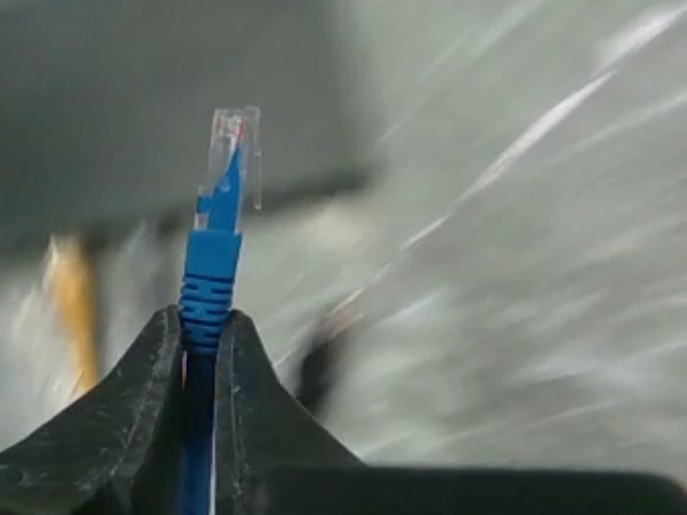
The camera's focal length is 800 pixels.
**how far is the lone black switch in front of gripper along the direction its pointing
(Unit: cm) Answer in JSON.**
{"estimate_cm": 13.4}

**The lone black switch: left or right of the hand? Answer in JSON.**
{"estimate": "left"}

